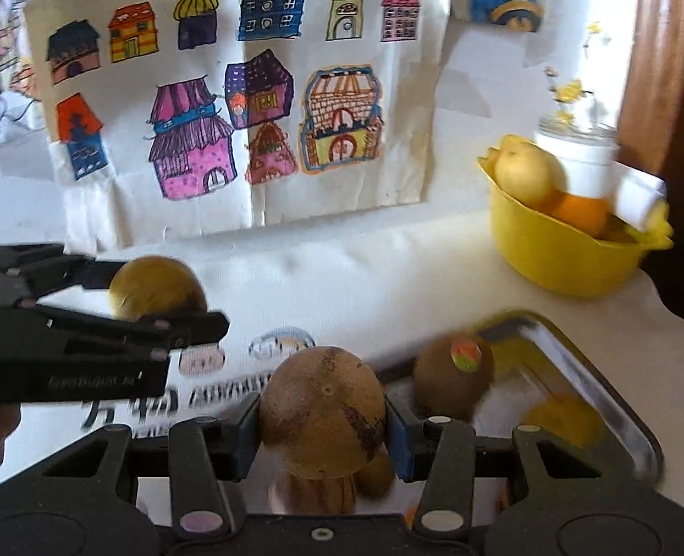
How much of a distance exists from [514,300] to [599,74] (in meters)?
0.298

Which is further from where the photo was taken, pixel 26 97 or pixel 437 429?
pixel 26 97

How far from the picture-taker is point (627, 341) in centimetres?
32.6

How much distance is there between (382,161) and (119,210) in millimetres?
264

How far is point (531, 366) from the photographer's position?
311 mm

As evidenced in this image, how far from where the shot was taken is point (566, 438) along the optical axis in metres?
0.210

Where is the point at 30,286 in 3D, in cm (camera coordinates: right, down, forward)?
(-15.8, 0.2, 16.5)

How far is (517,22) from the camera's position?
34.9cm

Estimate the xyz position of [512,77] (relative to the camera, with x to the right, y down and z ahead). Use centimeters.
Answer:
(19.1, -22.5, 39.2)

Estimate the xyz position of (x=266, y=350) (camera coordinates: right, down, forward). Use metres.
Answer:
(-0.061, 0.058, 0.326)

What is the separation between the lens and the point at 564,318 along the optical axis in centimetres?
35.2

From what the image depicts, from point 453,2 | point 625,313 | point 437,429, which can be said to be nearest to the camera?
point 437,429

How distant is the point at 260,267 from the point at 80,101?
0.782 feet

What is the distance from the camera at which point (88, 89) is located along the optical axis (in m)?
0.270

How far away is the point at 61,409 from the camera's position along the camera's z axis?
26.6cm

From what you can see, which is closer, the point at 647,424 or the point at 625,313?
the point at 647,424

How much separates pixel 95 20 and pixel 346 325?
0.334m

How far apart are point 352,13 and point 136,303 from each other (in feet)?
0.963

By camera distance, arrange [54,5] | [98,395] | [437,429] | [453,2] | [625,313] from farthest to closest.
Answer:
1. [625,313]
2. [453,2]
3. [54,5]
4. [98,395]
5. [437,429]

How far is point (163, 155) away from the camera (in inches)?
13.14

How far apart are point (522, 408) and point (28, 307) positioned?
1.048 ft

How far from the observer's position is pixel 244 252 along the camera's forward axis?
0.421 metres
